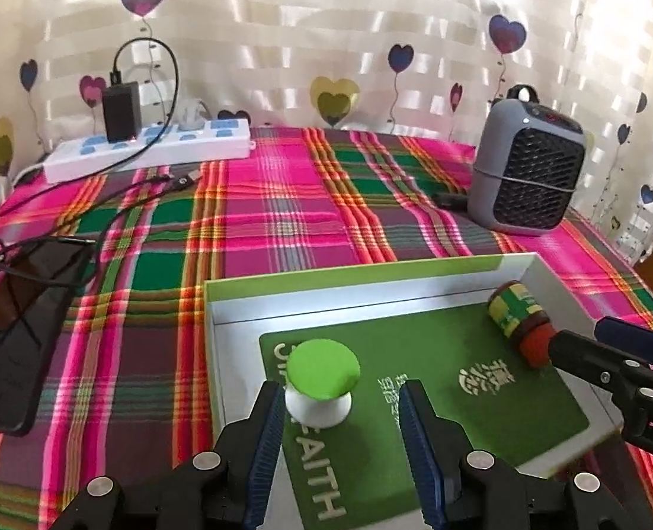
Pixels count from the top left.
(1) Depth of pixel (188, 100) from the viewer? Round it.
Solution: Around 42 cm
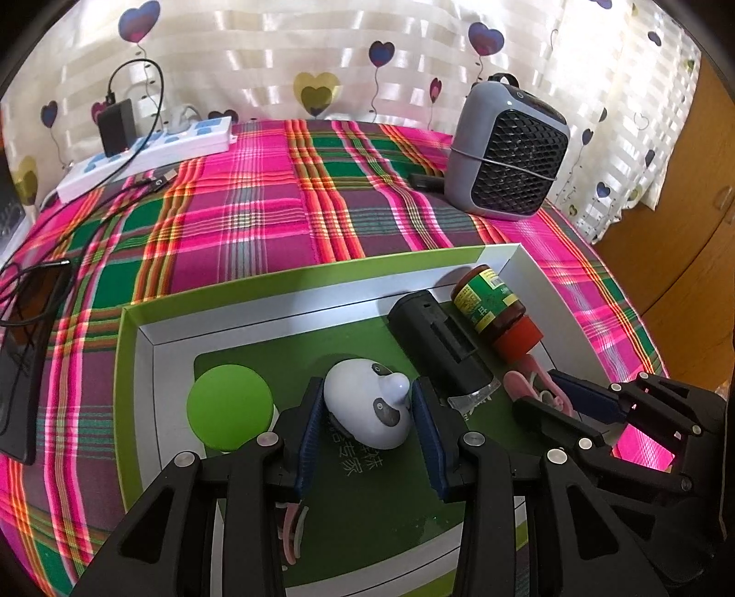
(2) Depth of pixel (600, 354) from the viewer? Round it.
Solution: Around 18 cm
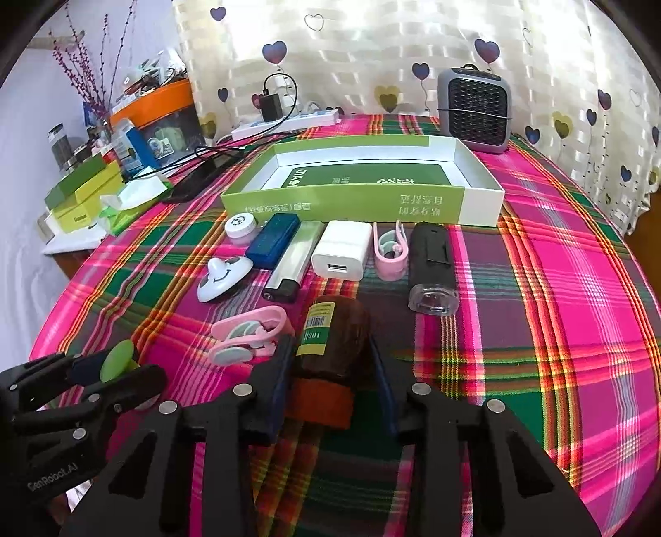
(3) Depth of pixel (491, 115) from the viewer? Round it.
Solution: Around 25 cm
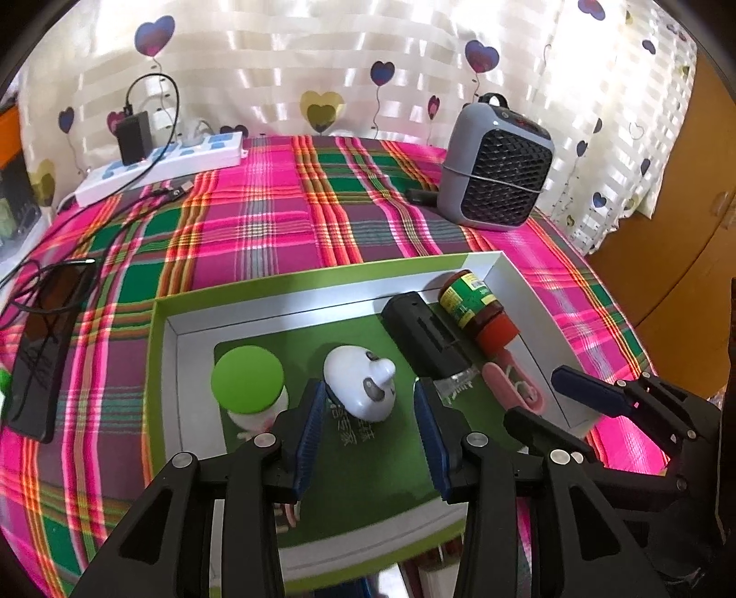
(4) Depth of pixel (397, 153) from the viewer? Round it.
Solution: Around 38 cm
